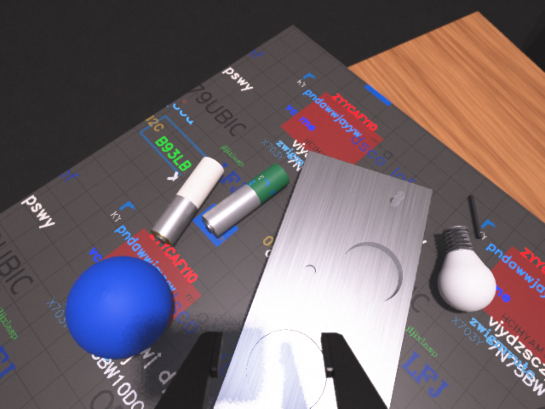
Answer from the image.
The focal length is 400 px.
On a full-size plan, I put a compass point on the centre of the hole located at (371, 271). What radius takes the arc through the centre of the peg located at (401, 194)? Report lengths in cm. 5 centimetres
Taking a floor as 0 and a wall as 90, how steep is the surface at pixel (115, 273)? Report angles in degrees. 25°
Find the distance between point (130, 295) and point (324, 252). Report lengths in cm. 11 centimetres
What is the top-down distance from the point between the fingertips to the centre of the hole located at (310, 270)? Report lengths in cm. 6 centimetres
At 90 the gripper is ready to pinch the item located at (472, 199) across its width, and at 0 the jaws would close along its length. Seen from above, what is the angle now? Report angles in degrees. 88°
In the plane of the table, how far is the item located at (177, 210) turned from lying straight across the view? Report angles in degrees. 61°
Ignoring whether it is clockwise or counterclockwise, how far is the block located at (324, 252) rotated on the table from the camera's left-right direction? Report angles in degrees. 71°
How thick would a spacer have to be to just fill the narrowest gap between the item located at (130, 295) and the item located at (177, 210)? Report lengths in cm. 2 centimetres
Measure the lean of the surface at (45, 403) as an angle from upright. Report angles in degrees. 90°
